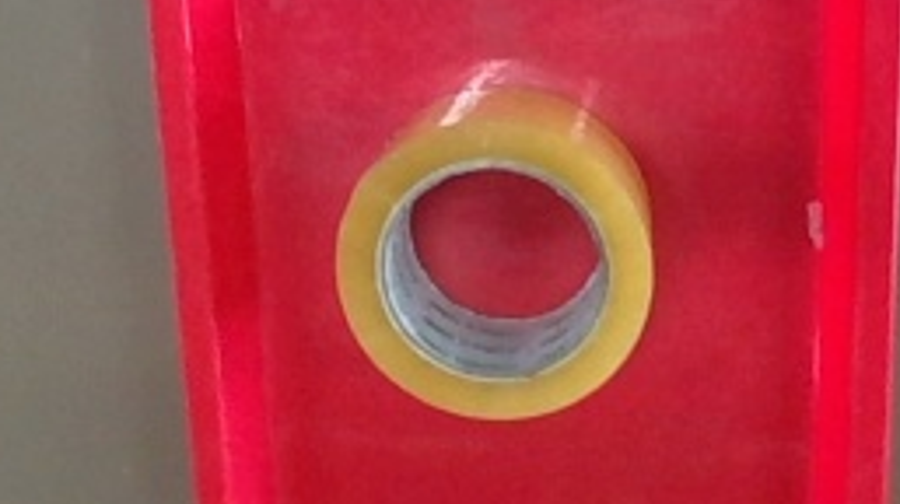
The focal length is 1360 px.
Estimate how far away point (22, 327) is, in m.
0.55
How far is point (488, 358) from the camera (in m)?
0.50
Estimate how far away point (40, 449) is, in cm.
56.1
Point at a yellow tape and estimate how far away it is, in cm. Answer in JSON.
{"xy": [467, 362], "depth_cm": 49.6}
